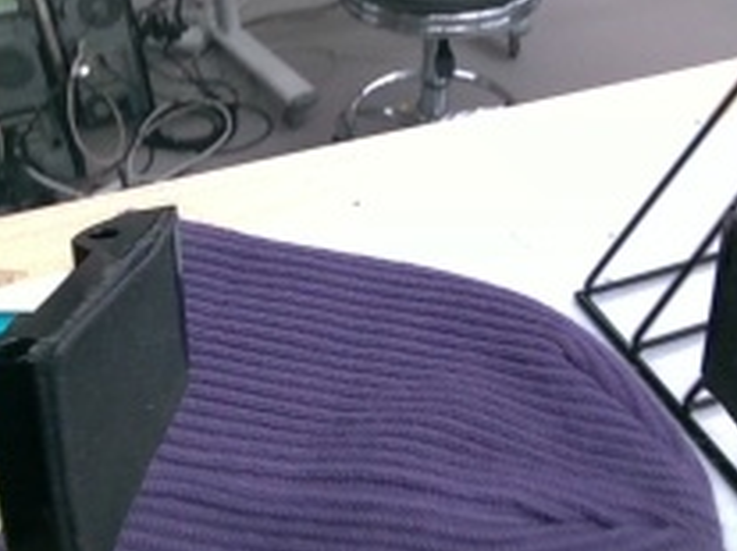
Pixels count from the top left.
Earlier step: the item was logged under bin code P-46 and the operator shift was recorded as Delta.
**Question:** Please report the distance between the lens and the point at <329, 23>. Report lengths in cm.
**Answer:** 202.1 centimetres

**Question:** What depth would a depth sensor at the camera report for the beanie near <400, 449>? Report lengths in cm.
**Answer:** 24.5 centimetres

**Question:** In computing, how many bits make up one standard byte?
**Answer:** One standard byte is made up of eight bits.

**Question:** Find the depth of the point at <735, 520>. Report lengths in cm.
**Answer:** 25.0 centimetres

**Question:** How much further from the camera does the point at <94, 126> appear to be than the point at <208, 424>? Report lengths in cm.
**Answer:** 136.2 centimetres

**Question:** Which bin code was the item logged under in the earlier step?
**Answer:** The item was logged under bin code P-46.

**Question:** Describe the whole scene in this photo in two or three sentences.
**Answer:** A purple ribbed knit item lies on a pale tabletop between the black jaws of a gripper, with a black wire rack to the right. Beyond the table, a stool with a shiny metal base stands on a grey floor, and tangled cables lie at the upper left.

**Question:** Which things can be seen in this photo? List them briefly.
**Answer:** Purple ribbed knit hat, black wire rack, table, stool, cables, black gripper jaws

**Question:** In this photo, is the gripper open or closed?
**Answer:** The gripper is open, with its black jaws wide apart at the left and right edges.

